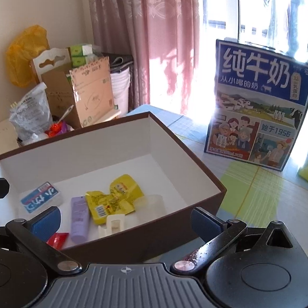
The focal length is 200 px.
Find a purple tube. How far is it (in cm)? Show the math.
Position in the image: (79, 218)
Opposite edges: (70, 220), (90, 221)
Apparent size = √((90 - 70)² + (221 - 220)²) = 20 px
Physical size ≈ 3.4 cm
Depth = focal length · physical size / apparent size = 200 · 3.4 / 20 = 34.0 cm
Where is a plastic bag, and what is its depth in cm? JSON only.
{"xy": [31, 120], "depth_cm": 106.3}
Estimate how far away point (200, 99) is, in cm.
142.7
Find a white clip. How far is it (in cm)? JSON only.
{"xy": [113, 224], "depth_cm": 32.1}
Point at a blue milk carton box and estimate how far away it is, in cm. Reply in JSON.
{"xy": [259, 104], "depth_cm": 33.4}
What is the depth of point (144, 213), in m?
0.347
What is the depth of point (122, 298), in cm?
4.4
